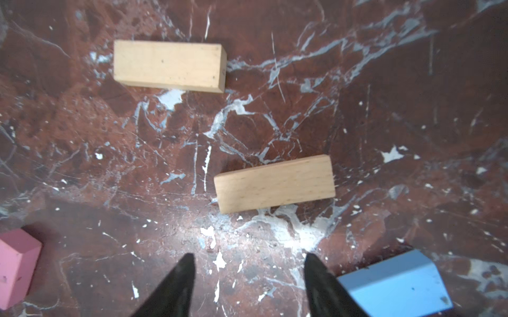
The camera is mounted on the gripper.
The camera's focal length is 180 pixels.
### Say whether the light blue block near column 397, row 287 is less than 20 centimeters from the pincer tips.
Yes

